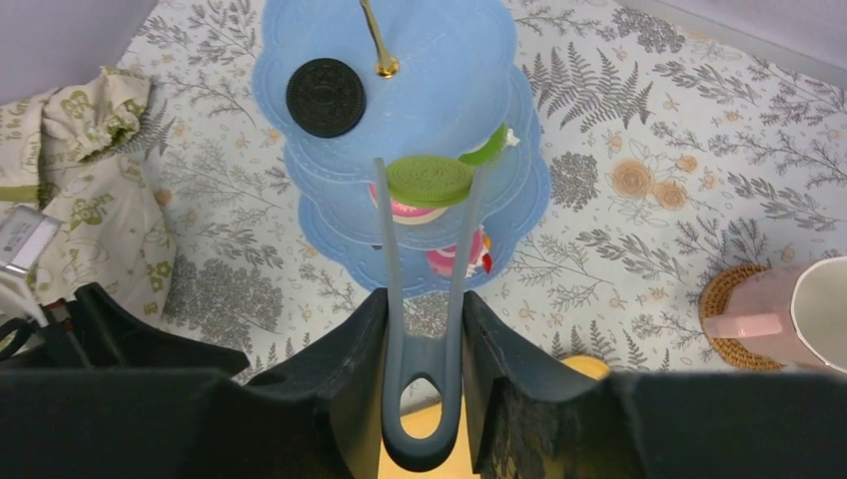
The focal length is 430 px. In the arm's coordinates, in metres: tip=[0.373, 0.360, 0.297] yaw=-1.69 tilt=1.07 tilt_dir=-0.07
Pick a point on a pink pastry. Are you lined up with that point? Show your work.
Pink pastry: at (480, 256)
Where the gripper would land, going straight down: (457, 317)
Offset right in the image ≈ 0.025 m
Offset up in the image ≈ 0.055 m
Image right, in the arm's axes = (cos(yaw), sin(yaw)) = (cos(-1.69), sin(-1.69)) = (-0.119, -0.993)
Image up, in the arm's axes = (-sin(yaw), cos(yaw)) = (0.993, -0.119)
Move = offset right * image right + offset up * image up = 0.025 * (-0.119, -0.993) + 0.055 * (0.993, -0.119) = (0.052, -0.031) m
Target = tip + move = (0.373, 0.360) + (0.052, -0.031) = (0.425, 0.329) m
Length of the move = sqrt(0.052^2 + (-0.031)^2) = 0.061 m
Lined up (within 0.02 m)? 0.061 >= 0.02, so no
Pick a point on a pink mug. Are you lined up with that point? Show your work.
Pink mug: at (783, 316)
Where the gripper would land, going straight down: (457, 317)
Offset right in the image ≈ 0.232 m
Offset up in the image ≈ -0.004 m
Image right, in the arm's axes = (cos(yaw), sin(yaw)) = (cos(-1.69), sin(-1.69)) = (-0.119, -0.993)
Image up, in the arm's axes = (-sin(yaw), cos(yaw)) = (0.993, -0.119)
Move = offset right * image right + offset up * image up = 0.232 * (-0.119, -0.993) + (-0.004) * (0.993, -0.119) = (-0.032, -0.230) m
Target = tip + move = (0.373, 0.360) + (-0.032, -0.230) = (0.341, 0.130) m
Length of the move = sqrt((-0.032)^2 + (-0.230)^2) = 0.232 m
Lined up (within 0.02 m)? 0.232 >= 0.02, so no
